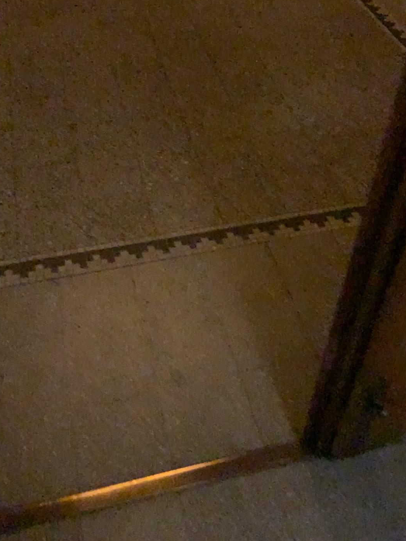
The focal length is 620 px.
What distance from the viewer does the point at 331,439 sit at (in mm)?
1344

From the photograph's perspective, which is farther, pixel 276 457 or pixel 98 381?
pixel 98 381

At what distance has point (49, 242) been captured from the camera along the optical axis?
178 centimetres

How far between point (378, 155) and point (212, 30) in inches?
81.5

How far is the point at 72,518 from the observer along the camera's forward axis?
1270mm

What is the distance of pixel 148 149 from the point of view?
208 cm

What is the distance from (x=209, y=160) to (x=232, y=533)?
118 centimetres

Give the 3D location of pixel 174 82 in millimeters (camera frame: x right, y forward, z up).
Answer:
(-112, 2368, 733)

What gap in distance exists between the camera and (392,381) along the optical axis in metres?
1.18

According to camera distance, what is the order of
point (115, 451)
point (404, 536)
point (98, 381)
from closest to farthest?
1. point (404, 536)
2. point (115, 451)
3. point (98, 381)

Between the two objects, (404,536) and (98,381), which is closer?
(404,536)

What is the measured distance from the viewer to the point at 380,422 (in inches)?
52.6

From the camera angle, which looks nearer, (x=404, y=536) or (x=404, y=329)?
(x=404, y=329)

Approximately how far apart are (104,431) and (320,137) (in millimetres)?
1271

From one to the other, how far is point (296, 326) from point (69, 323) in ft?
1.90

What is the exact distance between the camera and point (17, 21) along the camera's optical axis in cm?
269

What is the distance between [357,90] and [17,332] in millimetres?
1557

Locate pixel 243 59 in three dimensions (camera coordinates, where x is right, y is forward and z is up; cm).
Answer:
(17, 250, 87)

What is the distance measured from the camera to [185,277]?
1700 mm

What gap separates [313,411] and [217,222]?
2.36 feet

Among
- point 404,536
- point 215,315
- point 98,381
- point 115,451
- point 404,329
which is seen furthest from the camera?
point 215,315

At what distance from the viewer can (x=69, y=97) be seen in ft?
7.50

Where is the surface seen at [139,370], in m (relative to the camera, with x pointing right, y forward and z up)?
(-0.15, 1.50, -0.24)
